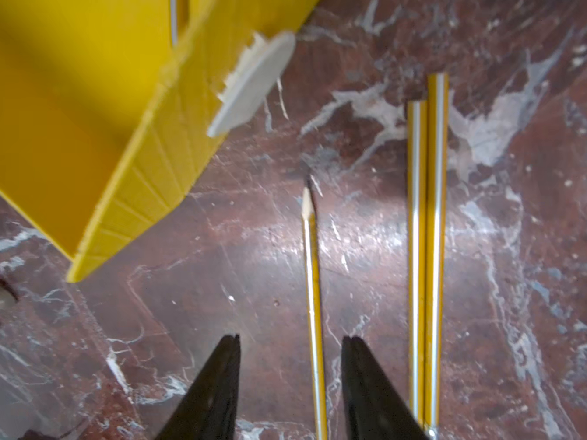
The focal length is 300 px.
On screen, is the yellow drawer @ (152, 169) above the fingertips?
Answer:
yes
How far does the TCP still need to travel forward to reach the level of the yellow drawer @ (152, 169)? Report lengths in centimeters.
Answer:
2.7
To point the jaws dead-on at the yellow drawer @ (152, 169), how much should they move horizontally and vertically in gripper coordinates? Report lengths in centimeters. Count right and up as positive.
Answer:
[-4.7, 4.6]
